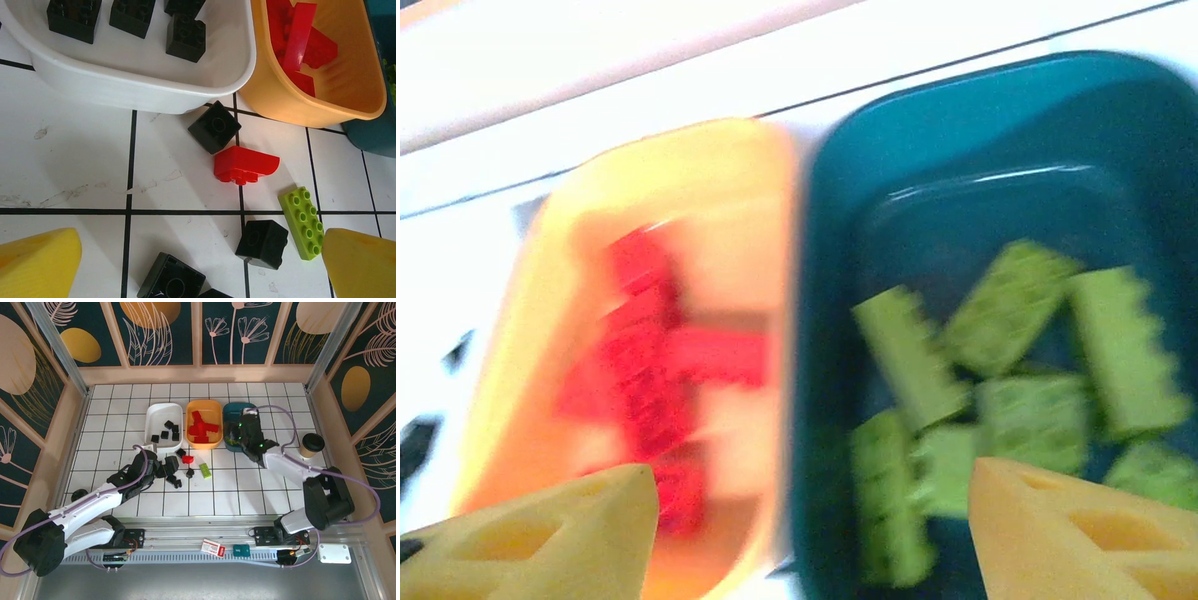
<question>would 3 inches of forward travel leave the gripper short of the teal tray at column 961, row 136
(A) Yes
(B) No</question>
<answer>(A) Yes</answer>
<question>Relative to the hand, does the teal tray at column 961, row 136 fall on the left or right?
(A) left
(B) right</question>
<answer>(B) right</answer>
